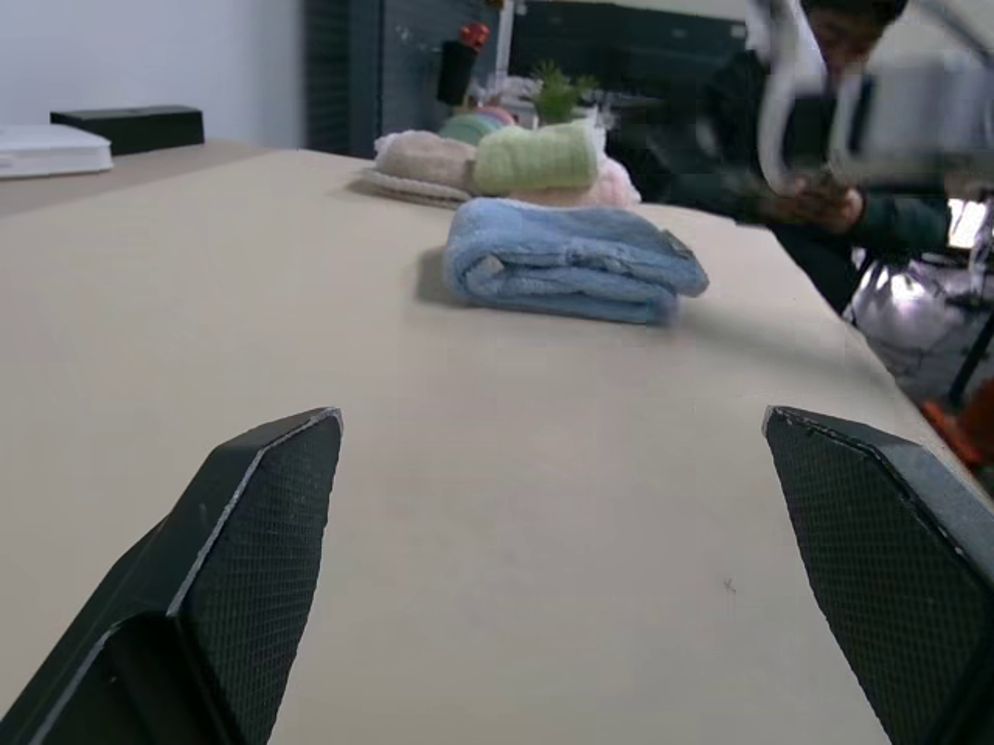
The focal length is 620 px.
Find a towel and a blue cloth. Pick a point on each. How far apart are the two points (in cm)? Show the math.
Towel: at (556, 155), depth: about 57.4 cm
Blue cloth: at (587, 263), depth: about 36.6 cm
Difference across the image: about 13.9 cm
Depth difference = 57.4 - 36.6 = 20.8 cm
Total distance = sqrt(difference across the image^2 + depth difference^2) = sqrt(13.9^2 + 20.8^2) = 25.0 cm
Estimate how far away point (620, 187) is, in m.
0.607
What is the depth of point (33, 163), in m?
0.519
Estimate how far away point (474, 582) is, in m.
0.170
